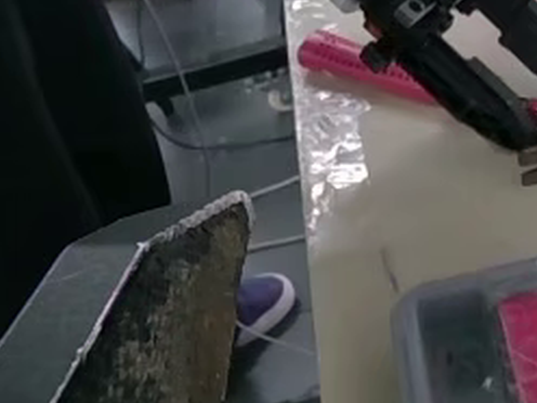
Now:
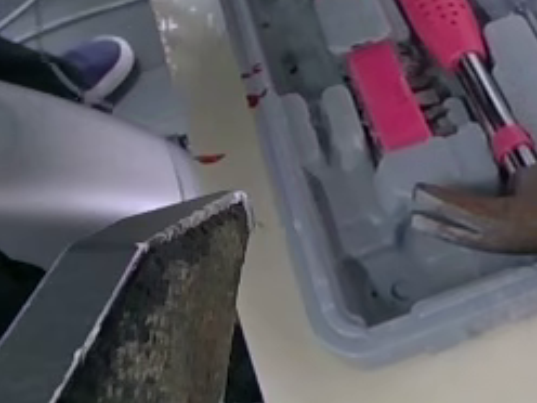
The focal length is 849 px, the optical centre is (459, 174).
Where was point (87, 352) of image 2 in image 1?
on the gripper
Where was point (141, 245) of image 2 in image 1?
on the gripper
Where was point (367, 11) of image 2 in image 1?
out of view
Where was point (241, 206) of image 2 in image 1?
on the gripper
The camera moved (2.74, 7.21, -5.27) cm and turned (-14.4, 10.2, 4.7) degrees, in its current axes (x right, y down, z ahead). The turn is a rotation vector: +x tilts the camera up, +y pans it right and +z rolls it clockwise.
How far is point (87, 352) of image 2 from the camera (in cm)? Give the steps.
In image 1: it moves with the camera, so can't triangulate
Depth ≈ 6.3 cm
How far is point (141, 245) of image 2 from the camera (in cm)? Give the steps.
In image 1: it moves with the camera, so can't triangulate
Depth ≈ 7.4 cm
